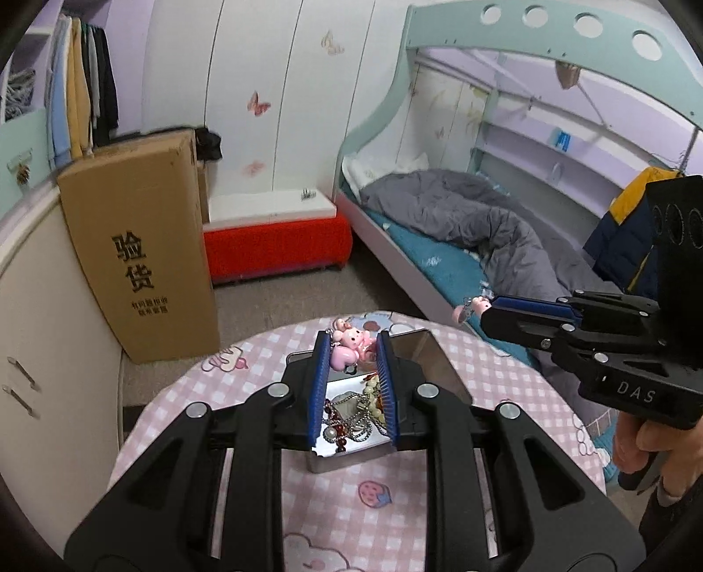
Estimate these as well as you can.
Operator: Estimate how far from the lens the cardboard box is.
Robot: 0.62 m.
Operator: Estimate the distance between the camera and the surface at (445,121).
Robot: 1.62 m.
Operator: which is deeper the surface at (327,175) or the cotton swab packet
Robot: I don't see the cotton swab packet anywhere in the frame.
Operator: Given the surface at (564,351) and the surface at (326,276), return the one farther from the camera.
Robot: The surface at (326,276).
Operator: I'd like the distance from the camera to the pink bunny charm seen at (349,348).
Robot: 0.13 m.
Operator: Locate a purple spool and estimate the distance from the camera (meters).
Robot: I don't see any purple spool in this image.
